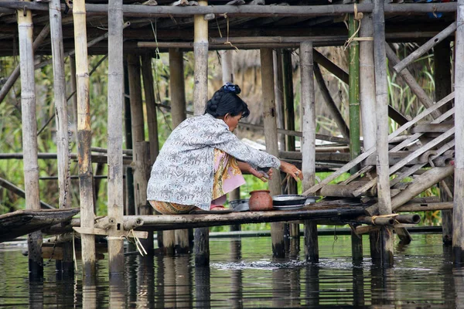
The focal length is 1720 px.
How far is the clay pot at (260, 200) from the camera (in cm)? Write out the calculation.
Edges: (248, 200), (272, 200)
Physical size ≈ 20.3 cm
Size in pixels = 272 - 248 = 24 px
Distance = focal length * physical size / size in pixels = 1720 * 20.3 / 24 = 1454.8 cm
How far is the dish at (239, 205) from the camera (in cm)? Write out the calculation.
Edges: (229, 203), (248, 202)
Physical size ≈ 16.8 cm
Size in pixels = sqrt((248 - 229)^2 + (203 - 202)^2) = 19 px
Distance = focal length * physical size / size in pixels = 1720 * 16.8 / 19 = 1520.8 cm
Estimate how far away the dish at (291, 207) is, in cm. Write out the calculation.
Edges: (273, 208), (304, 206)
Physical size ≈ 26.2 cm
Size in pixels = sqrt((304 - 273)^2 + (208 - 206)^2) = 31 px
Distance = focal length * physical size / size in pixels = 1720 * 26.2 / 31 = 1453.7 cm
